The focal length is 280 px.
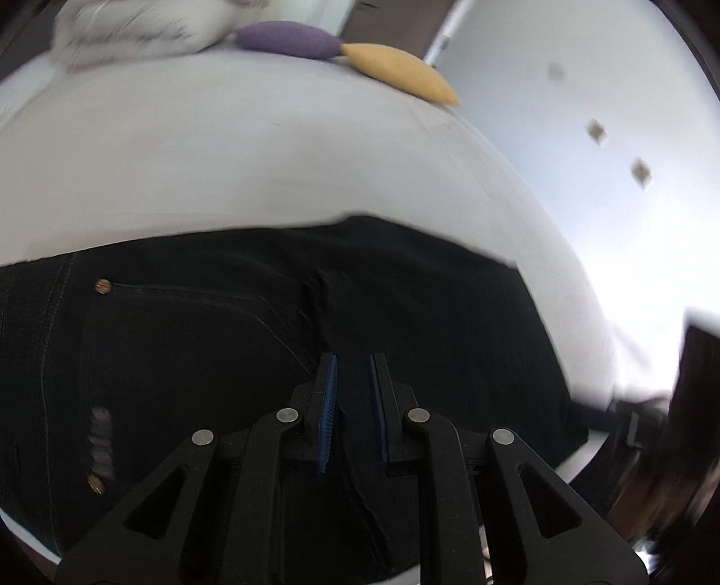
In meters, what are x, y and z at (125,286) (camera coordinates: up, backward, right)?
(0.007, -0.155, -0.172)

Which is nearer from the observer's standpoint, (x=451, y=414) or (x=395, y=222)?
(x=451, y=414)

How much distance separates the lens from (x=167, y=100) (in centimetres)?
31.1

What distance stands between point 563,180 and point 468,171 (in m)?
1.44

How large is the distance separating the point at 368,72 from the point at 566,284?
0.87m

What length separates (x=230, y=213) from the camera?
0.23 meters

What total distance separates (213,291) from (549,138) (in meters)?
2.12

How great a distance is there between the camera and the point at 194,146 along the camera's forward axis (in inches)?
10.52

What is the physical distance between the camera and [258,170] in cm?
28.0

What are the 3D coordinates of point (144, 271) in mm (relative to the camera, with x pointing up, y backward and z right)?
(19, -169, -162)

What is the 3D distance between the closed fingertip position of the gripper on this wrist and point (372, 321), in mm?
93

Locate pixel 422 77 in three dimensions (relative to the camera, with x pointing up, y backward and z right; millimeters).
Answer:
(722, -691, 219)

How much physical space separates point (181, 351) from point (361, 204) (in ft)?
0.80

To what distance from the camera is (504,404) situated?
23.1cm

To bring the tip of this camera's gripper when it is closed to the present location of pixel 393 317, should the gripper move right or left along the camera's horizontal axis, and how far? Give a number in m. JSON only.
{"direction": "right", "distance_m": 0.032}

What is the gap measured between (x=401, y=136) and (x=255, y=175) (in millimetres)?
352

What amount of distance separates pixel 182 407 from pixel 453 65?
10.212 feet

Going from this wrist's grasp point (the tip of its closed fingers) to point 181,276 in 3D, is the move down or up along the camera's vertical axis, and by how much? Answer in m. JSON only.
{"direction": "up", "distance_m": 0.049}

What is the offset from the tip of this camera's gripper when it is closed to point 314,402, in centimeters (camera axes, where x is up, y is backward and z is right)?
(0.0, 4.3, -1.4)

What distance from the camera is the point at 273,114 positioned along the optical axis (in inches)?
14.74

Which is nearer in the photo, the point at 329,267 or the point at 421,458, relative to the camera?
the point at 421,458

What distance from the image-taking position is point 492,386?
0.779 ft

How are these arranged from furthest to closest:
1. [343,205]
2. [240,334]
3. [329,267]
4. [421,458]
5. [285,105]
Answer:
[285,105], [343,205], [329,267], [240,334], [421,458]

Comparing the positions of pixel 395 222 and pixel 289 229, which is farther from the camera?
pixel 395 222

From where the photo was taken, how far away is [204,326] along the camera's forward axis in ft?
0.55

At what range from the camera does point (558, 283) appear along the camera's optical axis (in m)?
0.41

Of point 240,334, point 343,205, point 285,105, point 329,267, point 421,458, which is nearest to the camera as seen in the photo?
point 421,458
